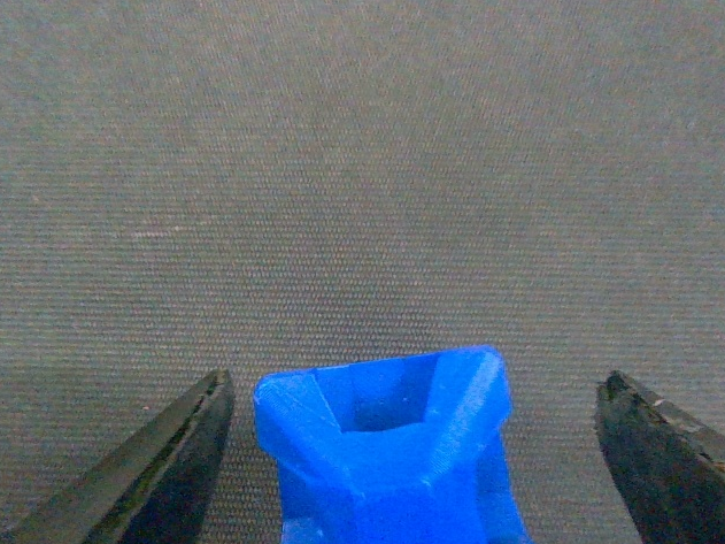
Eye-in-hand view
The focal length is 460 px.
Seen from the camera, of pixel (x=635, y=14) and pixel (x=197, y=301) the further one is pixel (x=635, y=14).
Seen from the camera, of pixel (x=12, y=171) and pixel (x=155, y=407) the further one is pixel (x=12, y=171).
In this image, the depth of pixel (x=144, y=282) is roughly 16.2 centimeters.
Judging by eye, pixel (x=624, y=160) is 17.0 centimeters from the camera.
Looking through the camera, pixel (x=517, y=197) is about 16.7 centimeters away.
Measured point to point, pixel (x=624, y=160) and pixel (x=12, y=171) are 23.0 centimeters apart.
